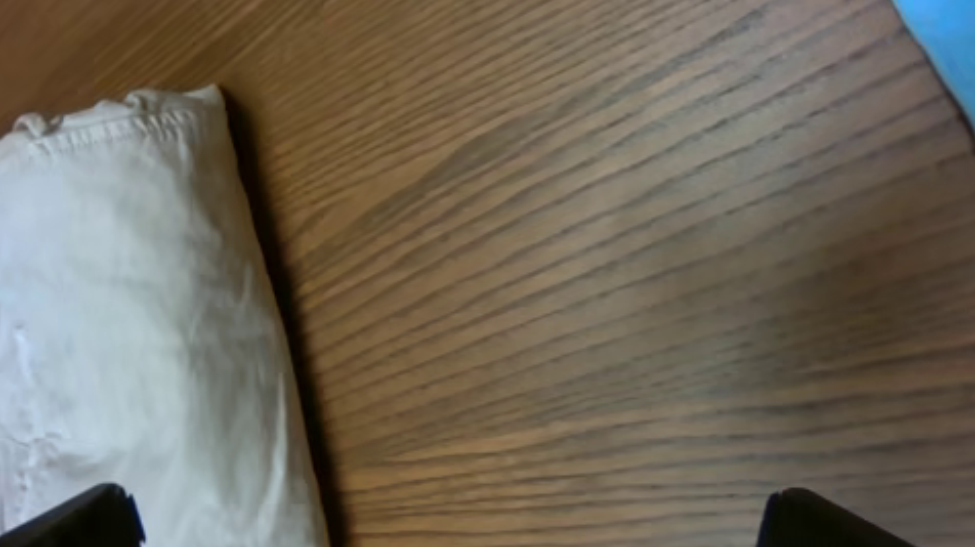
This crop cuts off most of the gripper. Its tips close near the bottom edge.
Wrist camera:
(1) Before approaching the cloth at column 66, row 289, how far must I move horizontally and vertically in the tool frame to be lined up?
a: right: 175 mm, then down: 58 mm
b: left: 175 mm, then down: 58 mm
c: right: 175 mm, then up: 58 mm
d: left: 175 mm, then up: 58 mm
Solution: b: left: 175 mm, then down: 58 mm
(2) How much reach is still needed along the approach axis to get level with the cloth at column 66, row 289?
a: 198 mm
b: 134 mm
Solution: a: 198 mm
